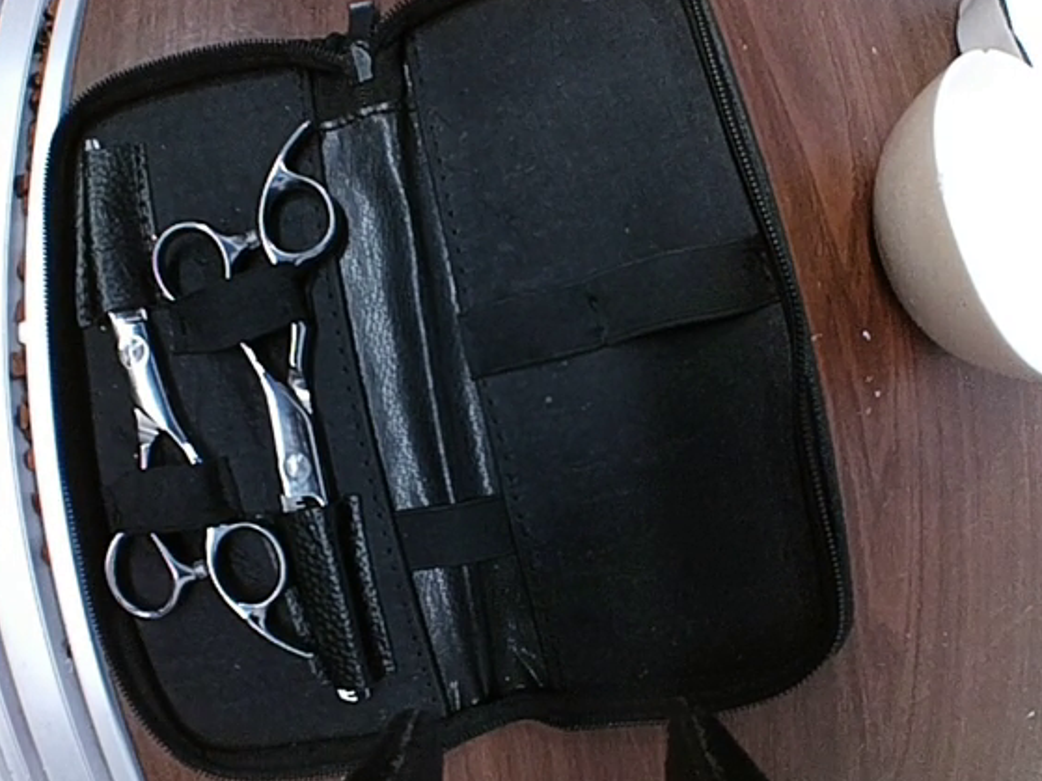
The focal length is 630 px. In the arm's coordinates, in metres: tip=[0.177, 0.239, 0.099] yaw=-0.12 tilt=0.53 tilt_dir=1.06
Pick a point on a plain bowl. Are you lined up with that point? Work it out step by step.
Plain bowl: at (1011, 219)
Where the gripper would land: (491, 614)
Error right in the image: about 0.151 m
Error up in the image: about 0.111 m
Image right, in the arm's axes = (cos(yaw), sin(yaw)) = (cos(-0.12), sin(-0.12)) = (0.993, -0.120)
Image up, in the arm's axes = (-sin(yaw), cos(yaw)) = (0.120, 0.993)
Move = error right * image right + error up * image up = 0.151 * (0.993, -0.120) + 0.111 * (0.120, 0.993) = (0.163, 0.092) m
Target = tip + move = (0.177, 0.239) + (0.163, 0.092) = (0.340, 0.331) m
Length of the move = sqrt(0.163^2 + 0.092^2) = 0.187 m
Lined up (within 0.02 m)? 0.187 >= 0.02, so no
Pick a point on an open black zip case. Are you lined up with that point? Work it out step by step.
Open black zip case: at (610, 330)
Where the gripper would land: (491, 614)
Error right in the image: about 0.029 m
Error up in the image: about 0.077 m
Image right, in the arm's axes = (cos(yaw), sin(yaw)) = (cos(-0.12), sin(-0.12)) = (0.993, -0.120)
Image up, in the arm's axes = (-sin(yaw), cos(yaw)) = (0.120, 0.993)
Move = error right * image right + error up * image up = 0.029 * (0.993, -0.120) + 0.077 * (0.120, 0.993) = (0.038, 0.073) m
Target = tip + move = (0.177, 0.239) + (0.038, 0.073) = (0.215, 0.312) m
Length of the move = sqrt(0.038^2 + 0.073^2) = 0.082 m
Lined up (within 0.02 m)? 0.082 >= 0.02, so no
